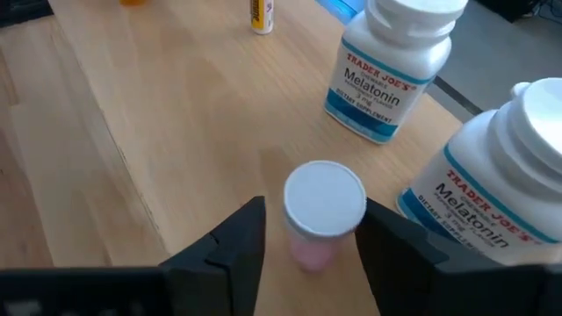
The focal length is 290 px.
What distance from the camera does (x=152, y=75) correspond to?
0.644 ft

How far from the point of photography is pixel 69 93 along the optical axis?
371mm

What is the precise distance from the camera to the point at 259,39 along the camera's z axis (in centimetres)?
22.1

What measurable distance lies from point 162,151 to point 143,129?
2.1 centimetres

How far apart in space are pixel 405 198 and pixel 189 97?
0.146m

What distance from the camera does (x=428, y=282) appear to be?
0.059 m

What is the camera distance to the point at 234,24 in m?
0.229

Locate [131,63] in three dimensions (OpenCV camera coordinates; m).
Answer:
(-0.111, -0.067, 0.200)

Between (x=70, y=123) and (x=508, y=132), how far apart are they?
1.400ft

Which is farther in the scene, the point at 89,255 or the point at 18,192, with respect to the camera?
the point at 18,192

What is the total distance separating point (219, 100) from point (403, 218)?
0.467ft

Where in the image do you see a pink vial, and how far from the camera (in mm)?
(324,211), 88 mm

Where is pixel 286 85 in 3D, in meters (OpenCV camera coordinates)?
(0.000, -0.050, 0.199)

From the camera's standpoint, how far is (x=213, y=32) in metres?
0.223

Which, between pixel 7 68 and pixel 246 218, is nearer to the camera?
pixel 246 218

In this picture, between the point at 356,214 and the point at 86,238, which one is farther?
the point at 86,238

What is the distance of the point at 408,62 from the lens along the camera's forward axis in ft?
0.408

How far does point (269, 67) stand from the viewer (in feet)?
0.677
